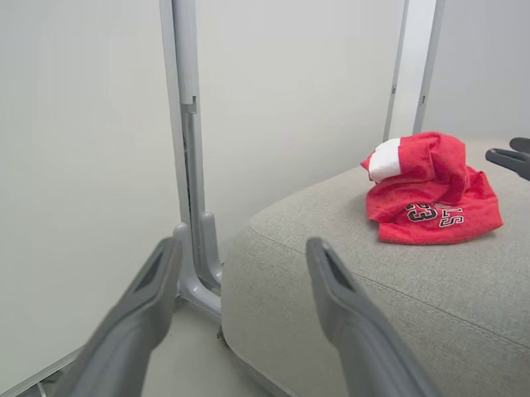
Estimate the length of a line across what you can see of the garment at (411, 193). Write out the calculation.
Physical size: about 15.8 cm
Edge pixels: (366, 202), (485, 179)
Apparent size = sqrt((485 - 366)^2 + (202 - 179)^2) = 121 px
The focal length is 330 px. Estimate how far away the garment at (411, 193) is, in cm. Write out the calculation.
Depth = focal length * physical size / apparent size = 330 * 15.8 / 121 = 43.1 cm
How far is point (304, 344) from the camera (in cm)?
42.7
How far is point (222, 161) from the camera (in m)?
0.780
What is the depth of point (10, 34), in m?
0.412
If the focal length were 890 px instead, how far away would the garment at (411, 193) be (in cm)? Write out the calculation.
Depth = focal length * physical size / apparent size = 890 * 15.8 / 121 = 116.2 cm
